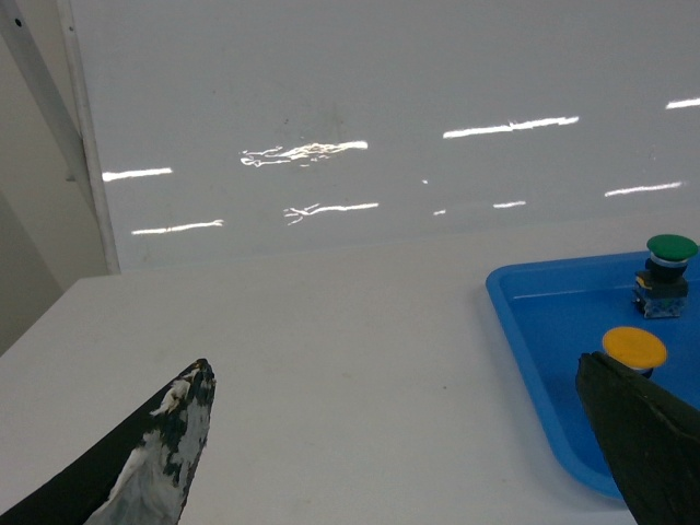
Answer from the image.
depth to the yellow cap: 30.4 cm
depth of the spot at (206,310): 55.9 cm
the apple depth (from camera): not visible
